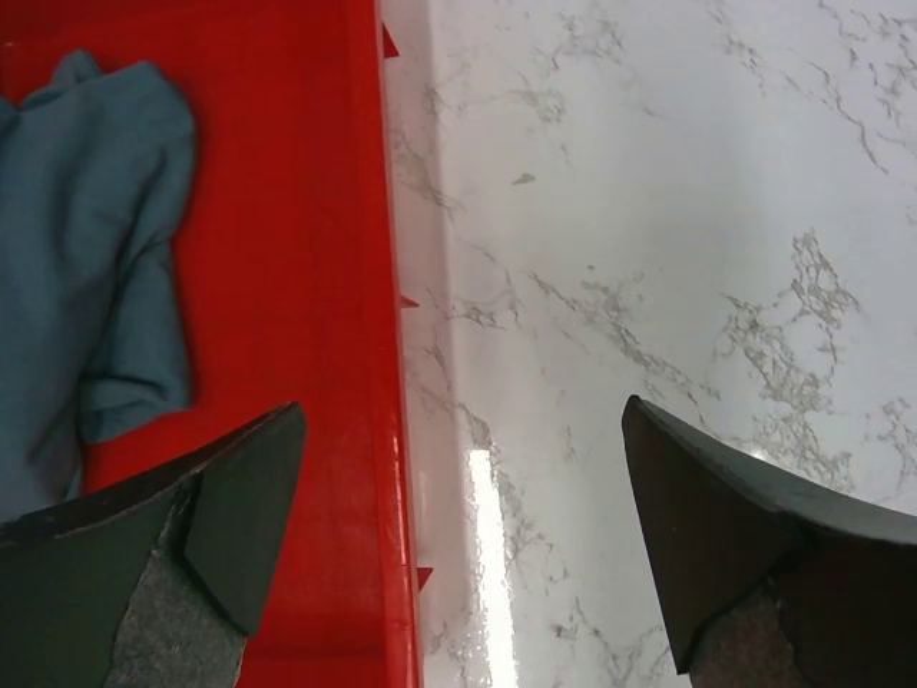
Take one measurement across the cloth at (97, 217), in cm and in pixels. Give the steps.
True size ≈ 22.8 cm
Endpoints: (97, 66), (97, 440)
Size in pixels = 440 - 66 = 374 px
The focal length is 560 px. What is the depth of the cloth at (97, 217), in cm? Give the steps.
Distance from the camera = focal length · true size / size in pixels = 560 · 22.8 / 374 = 34.1 cm
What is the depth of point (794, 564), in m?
0.072
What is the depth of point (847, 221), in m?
0.287
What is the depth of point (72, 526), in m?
0.071
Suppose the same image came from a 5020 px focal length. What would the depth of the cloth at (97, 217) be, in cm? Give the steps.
Distance from the camera = focal length · true size / size in pixels = 5020 · 22.8 / 374 = 306.0 cm
